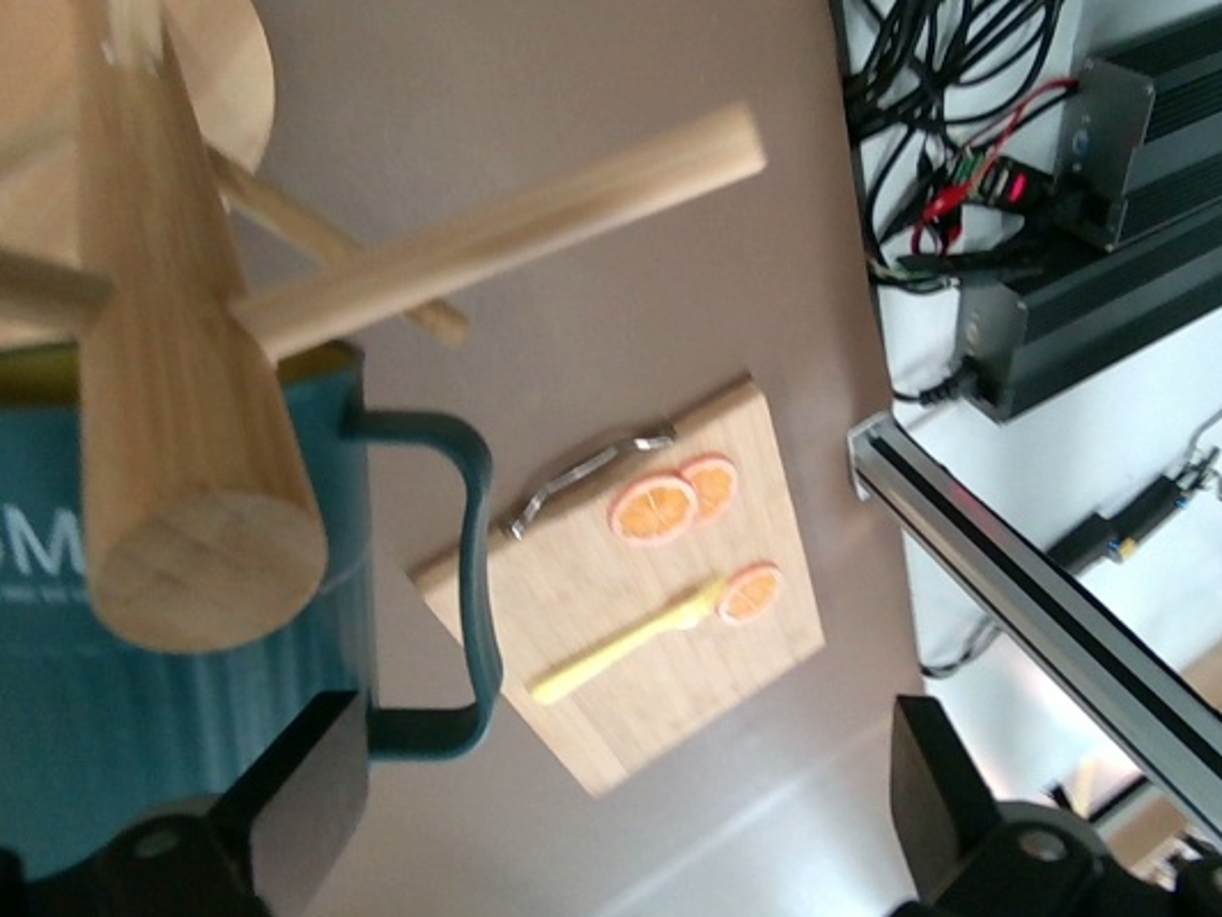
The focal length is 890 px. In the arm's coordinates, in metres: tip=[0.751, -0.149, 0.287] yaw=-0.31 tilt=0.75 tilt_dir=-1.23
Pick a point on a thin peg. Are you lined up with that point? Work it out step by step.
Thin peg: at (506, 228)
Spot straight below the gripper: (307, 190)
Gap right in the picture ≈ -0.001 m
Gap up in the picture ≈ 0.094 m (measured parallel to the ground, though from here the point appears below the landing spot)
Picture right, in the arm's axes = (cos(yaw), sin(yaw)) = (cos(-0.31), sin(-0.31)) = (0.952, -0.305)
Picture up, in the arm's axes = (-sin(yaw), cos(yaw)) = (0.305, 0.952)
Move = gap right × picture right + gap up × picture up = -0.001 × (0.952, -0.305) + 0.094 × (0.305, 0.952) = (0.028, 0.090) m
Goal = tip + move = (0.751, -0.149) + (0.028, 0.090) = (0.779, -0.059) m
Distance to move = √(0.028² + 0.090²) = 0.094 m
Lined up (within 0.02 m)? 0.094 ≥ 0.02, so no
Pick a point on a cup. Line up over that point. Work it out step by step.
Cup: at (173, 718)
Spot straight below the gripper: (307, 190)
Gap right in the picture ≈ -0.071 m
Gap up in the picture ≈ 0.011 m (measured parallel to the ground, though from here the point appears below the landing spot)
Picture right, in the arm's axes = (cos(yaw), sin(yaw)) = (cos(-0.31), sin(-0.31)) = (0.952, -0.305)
Picture up, in the arm's axes = (-sin(yaw), cos(yaw)) = (0.305, 0.952)
Move = gap right × picture right + gap up × picture up = -0.071 × (0.952, -0.305) + 0.011 × (0.305, 0.952) = (-0.064, 0.032) m
Goal = tip + move = (0.751, -0.149) + (-0.064, 0.032) = (0.687, -0.117) m
Distance to move = √((-0.064)² + 0.032²) = 0.072 m
Lined up before the move (within 0.02 m)? 0.072 ≥ 0.02, so no
